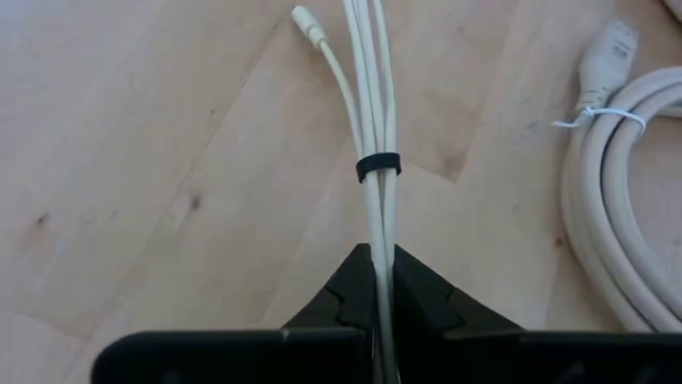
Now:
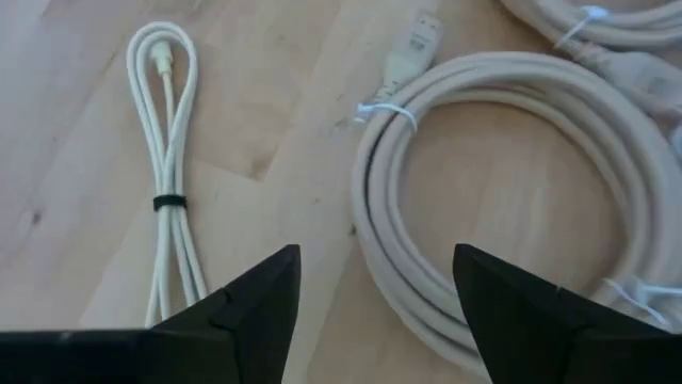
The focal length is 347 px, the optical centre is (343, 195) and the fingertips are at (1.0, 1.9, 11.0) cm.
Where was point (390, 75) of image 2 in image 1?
[597, 80]
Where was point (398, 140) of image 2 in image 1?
[629, 145]
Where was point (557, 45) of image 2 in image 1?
out of view
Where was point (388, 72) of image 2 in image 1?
[593, 76]
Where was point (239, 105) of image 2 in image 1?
[424, 97]
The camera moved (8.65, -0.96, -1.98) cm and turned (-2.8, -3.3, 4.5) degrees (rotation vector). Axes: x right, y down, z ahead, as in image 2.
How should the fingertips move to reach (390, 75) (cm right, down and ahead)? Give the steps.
Same point in image 1: (597, 80)
Lens distortion: small
With the camera's turn undone = (597, 80) rotated by (2.8, 3.3, -4.5) degrees = (623, 33)
Shift in x = 623 − 390 = 233 px
Pixels from centre = 623 − 343 = 280 px
Depth = (focal length × move right − pixels from centre × move ahead) ÷ shift = (347 × 8.65 − 280 × (-1.98)) ÷ 233 = (3001.55 − (-554.4)) ÷ 233 = 3555.95 ÷ 233 = 15.3 cm
Right of the camera = (x − centre x) × depth ÷ focal length = (390 − 343) × 15.3 ÷ 347 = 2.1 cm
Down from the camera = (y − centre y) × depth ÷ focal length = (75 − 195) × 15.3 ÷ 347 = -5.3 cm
Offset = (right, down, depth) − fingertips = (2.1, -5.3, 15.3) − (1.0, 1.9, 11.0) = (1.1, -7.2, 4.3) cm
Would the fingertips close on that exact spot? no
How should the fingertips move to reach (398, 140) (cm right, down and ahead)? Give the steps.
Same point in image 1: (629, 145)
Lens distortion: small
With the camera's turn undone = (629, 145) rotated by (2.8, 3.3, -4.5) degrees = (662, 100)
Shift in x = 662 − 398 = 264 px
Pixels from centre = 662 − 343 = 319 px
Depth = (focal length × move right − pixels from centre × move ahead) ÷ shift = (347 × 8.65 − 319 × (-1.98)) ÷ 264 = (3001.55 − (-631.62)) ÷ 264 = 3633.17 ÷ 264 = 13.8 cm
Right of the camera = (x − centre x) × depth ÷ focal length = (398 − 343) × 13.8 ÷ 347 = 2.2 cm
Down from the camera = (y − centre y) × depth ÷ focal length = (140 − 195) × 13.8 ÷ 347 = -2.2 cm
Offset = (right, down, depth) − fingertips = (2.2, -2.2, 13.8) − (1.0, 1.9, 11.0) = (1.2, -4.1, 2.8) cm
Would the fingertips close on that exact spot? no
